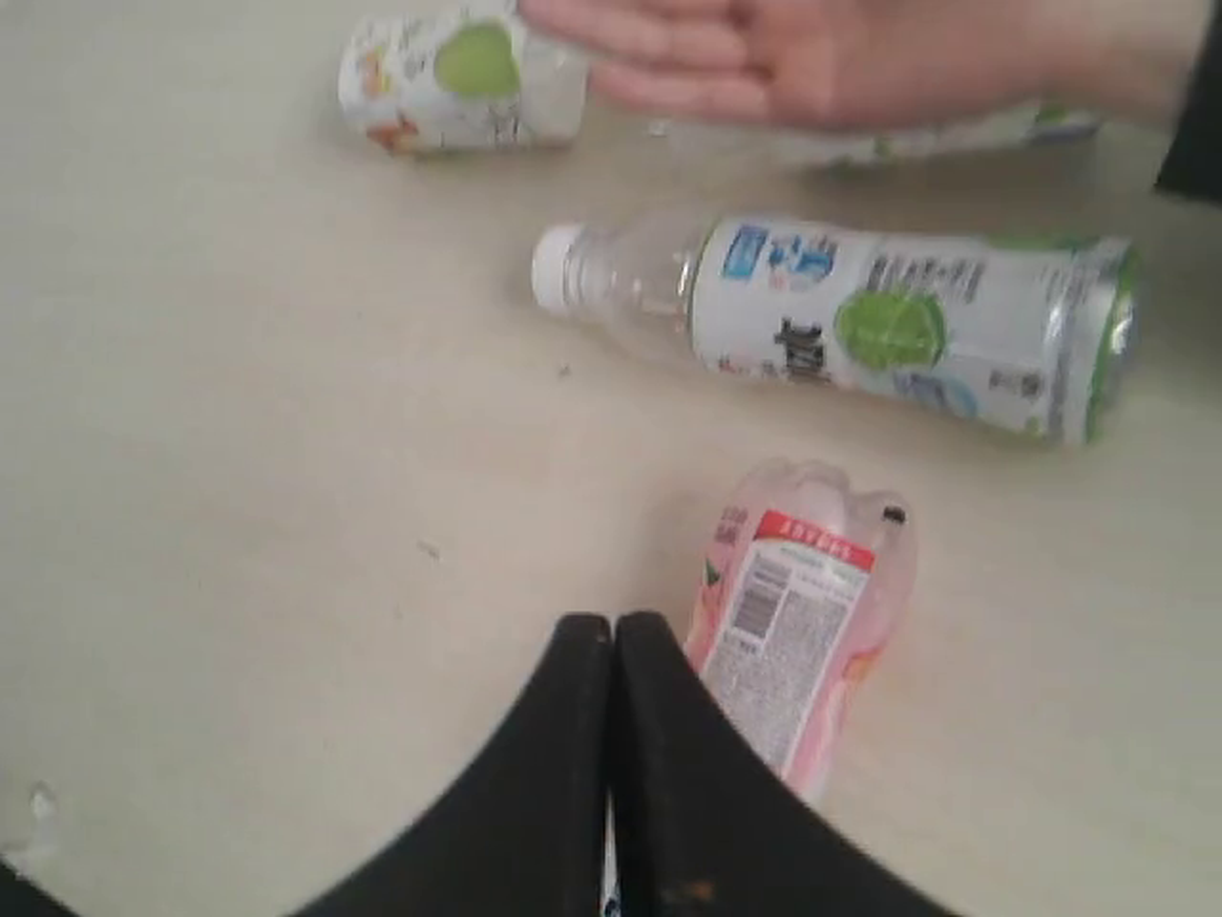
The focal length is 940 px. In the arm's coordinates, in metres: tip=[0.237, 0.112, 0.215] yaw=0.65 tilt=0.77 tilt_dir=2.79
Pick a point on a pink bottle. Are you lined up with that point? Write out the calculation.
Pink bottle: pixel (802, 619)
Going straight down, the gripper lands at: (913, 694)
Error right in the picture ~ -0.021 m
Error up in the picture ~ 0.021 m
Picture right, in the arm's axes = (cos(yaw), sin(yaw)) = (cos(0.65), sin(0.65)) = (0.796, 0.605)
Picture up, in the arm's axes = (-sin(yaw), cos(yaw)) = (-0.605, 0.796)
Move = error right * picture right + error up * picture up = -0.021 * (0.796, 0.605) + 0.021 * (-0.605, 0.796) = (-0.029, 0.004) m
Goal = tip + move = (0.237, 0.112) + (-0.029, 0.004) = (0.208, 0.116) m
Distance to move = sqrt((-0.029)**2 + 0.004**2) = 0.029 m
Lined up (within 0.02 m)? 0.029 >= 0.02, so no
